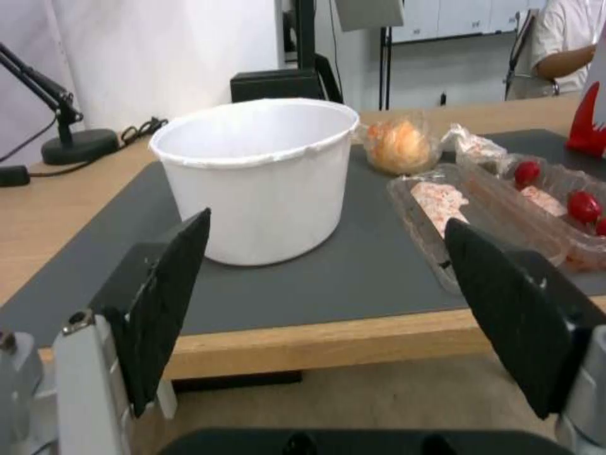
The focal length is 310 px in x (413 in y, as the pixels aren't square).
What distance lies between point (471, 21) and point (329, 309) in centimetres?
308.8

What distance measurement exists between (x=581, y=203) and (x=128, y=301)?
0.39m

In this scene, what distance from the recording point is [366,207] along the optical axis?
1.322ft

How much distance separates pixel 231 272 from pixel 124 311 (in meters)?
0.24

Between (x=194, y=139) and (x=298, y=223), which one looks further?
(x=194, y=139)

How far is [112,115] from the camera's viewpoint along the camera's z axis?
84.3 cm

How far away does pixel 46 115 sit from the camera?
80.3 centimetres

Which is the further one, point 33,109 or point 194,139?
point 33,109

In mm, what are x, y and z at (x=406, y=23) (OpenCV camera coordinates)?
(892, -1319, 2610)

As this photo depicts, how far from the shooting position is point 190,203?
0.30m

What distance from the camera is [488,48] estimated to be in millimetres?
2839

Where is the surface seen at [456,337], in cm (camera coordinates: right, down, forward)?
(12.7, 6.7, 25.1)

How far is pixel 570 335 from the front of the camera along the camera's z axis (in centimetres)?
7.0

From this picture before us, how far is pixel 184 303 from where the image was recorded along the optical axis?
4.21 inches

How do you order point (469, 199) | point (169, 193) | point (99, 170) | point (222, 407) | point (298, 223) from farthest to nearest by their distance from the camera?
point (222, 407), point (99, 170), point (169, 193), point (469, 199), point (298, 223)

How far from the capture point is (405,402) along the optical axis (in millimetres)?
1110

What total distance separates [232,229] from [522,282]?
25.3cm

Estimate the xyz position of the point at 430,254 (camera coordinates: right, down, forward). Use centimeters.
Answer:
(13.3, 2.0, 31.6)

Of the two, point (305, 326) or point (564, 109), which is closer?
point (305, 326)

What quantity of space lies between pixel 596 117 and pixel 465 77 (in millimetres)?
2891

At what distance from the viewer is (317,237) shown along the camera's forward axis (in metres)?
0.34

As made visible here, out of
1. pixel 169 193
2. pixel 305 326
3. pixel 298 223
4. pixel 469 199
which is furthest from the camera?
pixel 169 193

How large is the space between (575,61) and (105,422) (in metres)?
2.27
